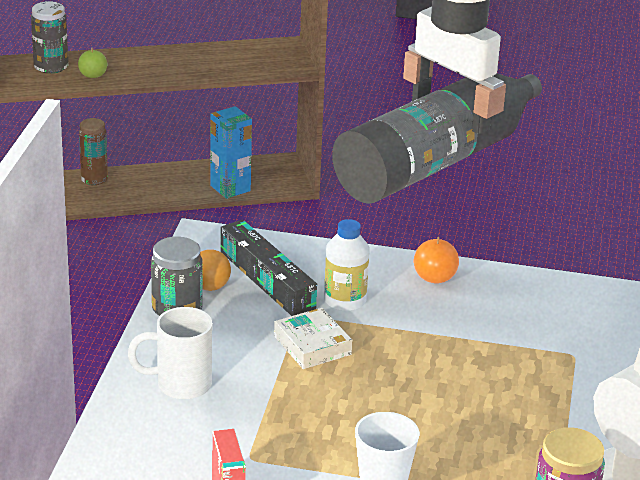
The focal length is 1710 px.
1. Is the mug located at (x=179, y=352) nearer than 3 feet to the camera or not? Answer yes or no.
no
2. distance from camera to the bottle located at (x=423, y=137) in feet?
6.5
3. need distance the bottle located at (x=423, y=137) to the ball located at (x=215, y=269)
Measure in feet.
1.5
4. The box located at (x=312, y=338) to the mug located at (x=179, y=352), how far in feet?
0.7
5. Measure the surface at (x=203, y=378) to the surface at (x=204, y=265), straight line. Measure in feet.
0.7
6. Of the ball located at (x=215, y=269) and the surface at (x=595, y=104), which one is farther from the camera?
surface at (x=595, y=104)
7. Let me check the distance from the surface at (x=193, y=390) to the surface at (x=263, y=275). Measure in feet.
0.8
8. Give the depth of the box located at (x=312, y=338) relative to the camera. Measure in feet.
7.3
